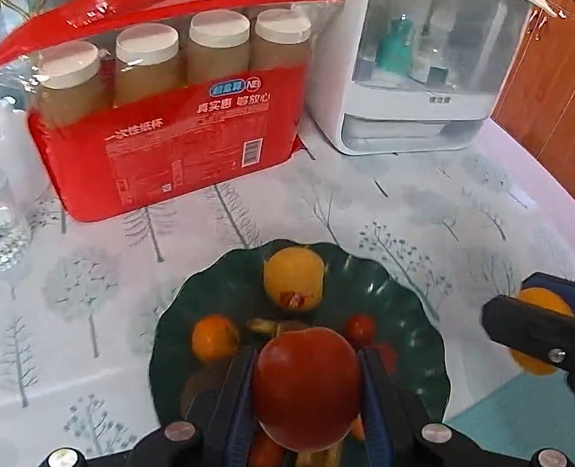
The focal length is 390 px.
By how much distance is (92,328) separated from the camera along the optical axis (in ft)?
1.04

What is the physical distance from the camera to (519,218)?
1.521ft

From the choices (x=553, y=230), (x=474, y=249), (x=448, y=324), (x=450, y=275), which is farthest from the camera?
(x=553, y=230)

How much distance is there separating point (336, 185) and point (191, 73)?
218 mm

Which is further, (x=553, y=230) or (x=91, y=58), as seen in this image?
(x=553, y=230)

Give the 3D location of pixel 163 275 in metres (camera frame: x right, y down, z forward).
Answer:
(-0.119, 0.039, 0.361)

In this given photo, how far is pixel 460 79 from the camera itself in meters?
0.43

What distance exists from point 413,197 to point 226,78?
265mm

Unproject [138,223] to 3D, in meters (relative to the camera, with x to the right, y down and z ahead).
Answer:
(-0.159, -0.012, 0.400)

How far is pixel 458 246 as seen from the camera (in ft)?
1.37

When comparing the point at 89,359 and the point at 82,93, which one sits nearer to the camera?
the point at 82,93

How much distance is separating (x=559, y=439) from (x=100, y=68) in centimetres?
53.6

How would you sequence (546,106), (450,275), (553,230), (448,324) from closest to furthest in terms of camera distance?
1. (448,324)
2. (450,275)
3. (553,230)
4. (546,106)

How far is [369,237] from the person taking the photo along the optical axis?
0.42 m

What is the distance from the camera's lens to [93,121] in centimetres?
29.1

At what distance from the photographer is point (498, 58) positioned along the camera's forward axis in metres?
0.42

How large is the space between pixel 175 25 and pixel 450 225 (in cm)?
36.6

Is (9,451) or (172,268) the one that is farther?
(172,268)

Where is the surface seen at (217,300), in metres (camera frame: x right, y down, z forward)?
(-0.061, 0.057, 0.331)

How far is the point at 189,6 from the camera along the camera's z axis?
0.28m

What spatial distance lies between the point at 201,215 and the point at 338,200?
15.4cm

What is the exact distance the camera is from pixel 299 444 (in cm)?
10.2

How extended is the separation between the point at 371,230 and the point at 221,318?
20.3cm
